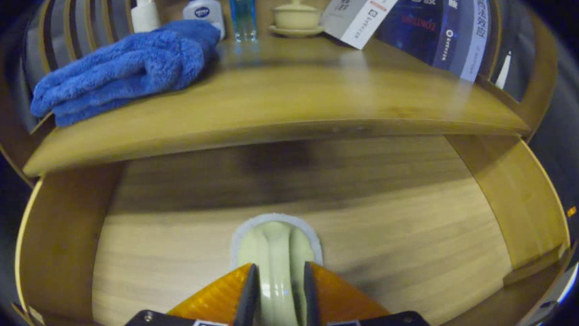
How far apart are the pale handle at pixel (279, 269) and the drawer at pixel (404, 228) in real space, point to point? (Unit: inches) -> Best guess: 5in.
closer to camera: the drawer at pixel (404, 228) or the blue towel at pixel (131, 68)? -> The blue towel is closer to the camera.
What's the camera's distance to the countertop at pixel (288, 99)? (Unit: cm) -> I'd say 13cm.
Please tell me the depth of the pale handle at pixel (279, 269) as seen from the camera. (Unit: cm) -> 12cm from the camera.
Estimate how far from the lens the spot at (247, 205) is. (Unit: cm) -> I'd estimate 21cm.
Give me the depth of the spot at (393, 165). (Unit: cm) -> 25cm or so.
